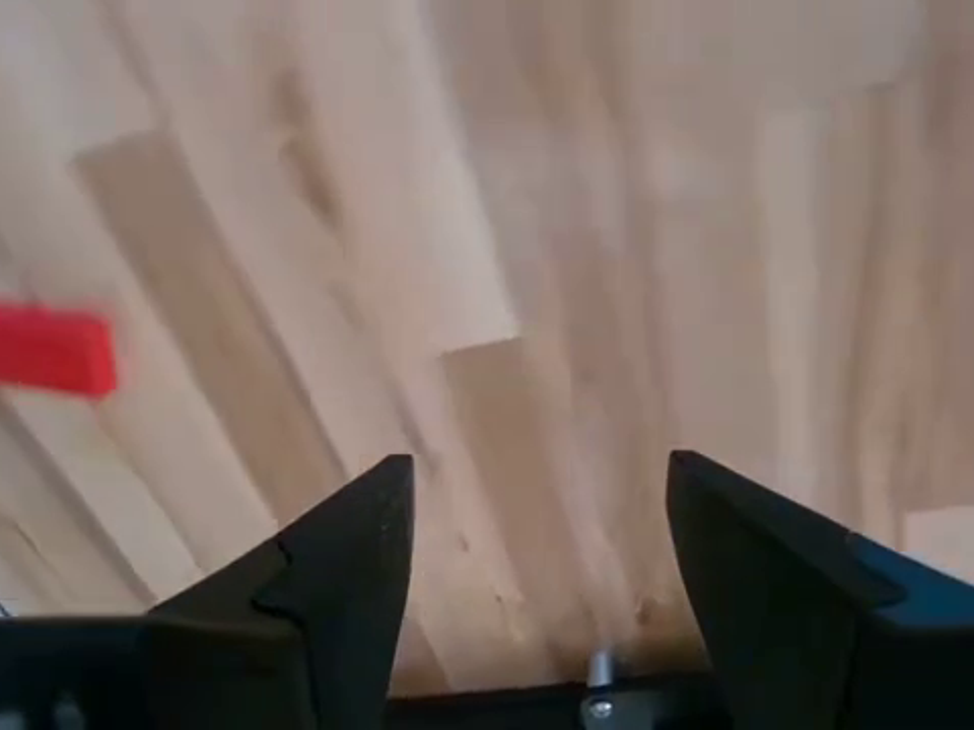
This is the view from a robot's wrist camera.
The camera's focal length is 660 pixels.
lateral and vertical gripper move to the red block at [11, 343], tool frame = left 19.2 centimeters and down 2.3 centimeters
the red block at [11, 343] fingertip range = 23.8 centimeters
